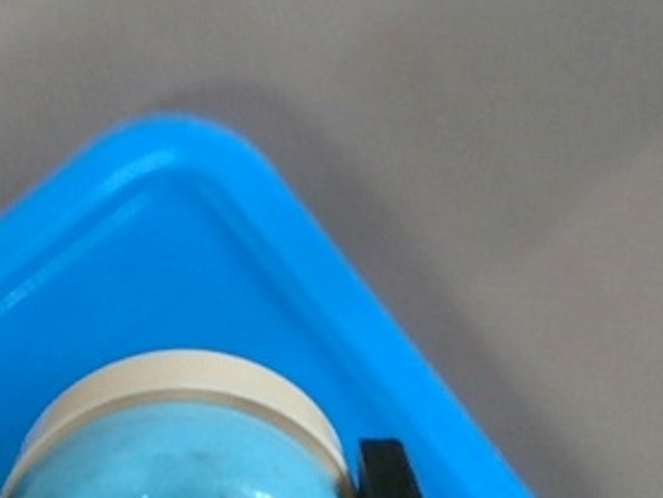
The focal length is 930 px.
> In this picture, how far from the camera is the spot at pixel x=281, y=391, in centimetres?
Roughly 15.5 centimetres.
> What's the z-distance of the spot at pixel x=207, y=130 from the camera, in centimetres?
Roughly 26.5 centimetres.
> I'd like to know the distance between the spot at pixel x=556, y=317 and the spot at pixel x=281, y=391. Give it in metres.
Roughly 0.188 metres.
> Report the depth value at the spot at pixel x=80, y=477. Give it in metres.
Roughly 0.130 metres.
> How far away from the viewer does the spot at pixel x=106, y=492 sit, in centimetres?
Roughly 12.8 centimetres.
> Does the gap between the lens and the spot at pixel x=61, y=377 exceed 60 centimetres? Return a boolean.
False
